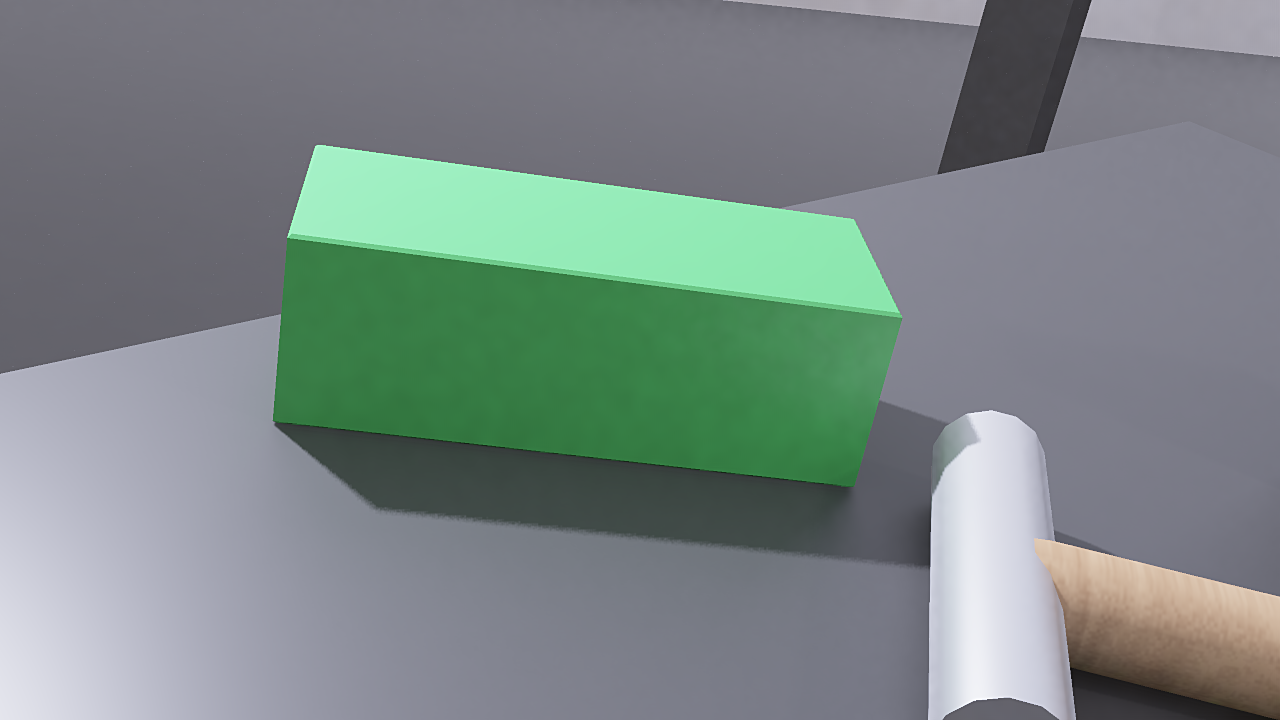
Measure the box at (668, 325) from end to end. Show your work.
True span: about 13.9 cm
Endpoints: (284, 282), (892, 350)
Span in the image = sqrt((892 - 284)^2 + (350 - 282)^2) = 612 px
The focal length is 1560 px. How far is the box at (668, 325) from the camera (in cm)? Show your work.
Depth = focal length * true span / span in the image = 1560 * 13.9 / 612 = 35.4 cm
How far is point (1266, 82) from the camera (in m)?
3.96
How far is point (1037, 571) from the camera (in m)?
0.32
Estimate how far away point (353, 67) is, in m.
2.81
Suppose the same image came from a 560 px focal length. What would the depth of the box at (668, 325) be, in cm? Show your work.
Depth = focal length * true span / span in the image = 560 * 13.9 / 612 = 12.7 cm
